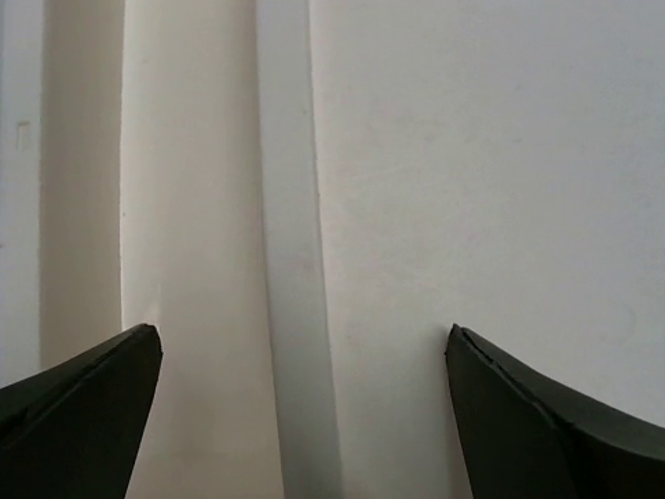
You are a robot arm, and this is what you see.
distance from camera to the spot at pixel (595, 21) in millimeters? Reply in plain English. Answer: Looks like 174 mm.
Distance of the spot at pixel (355, 434) from camera < 200 mm? Answer: yes
Order the spot at pixel (493, 383) and the spot at pixel (570, 50) by distance to the camera: which is closest? Reply in plain English. Answer: The spot at pixel (493, 383), it seems.
Compared with the spot at pixel (125, 309), is the spot at pixel (302, 226) farther from the camera? Answer: no
Camera-to-spot at pixel (355, 190) range in millimeters? Reply in plain English. Answer: About 158 mm from the camera.
How long would a straight line from the spot at pixel (355, 434) to the spot at pixel (595, 21) be in millimeters? Reply in plain English. Answer: Best guess: 147 mm.
Between the spot at pixel (302, 226) and the spot at pixel (125, 309), how far is it in millimeters? Reply in plain English. Answer: approx 121 mm
How far is the spot at pixel (570, 50) located from the spot at pixel (493, 383) in millimeters? Reply in plain English. Answer: Looks like 116 mm.
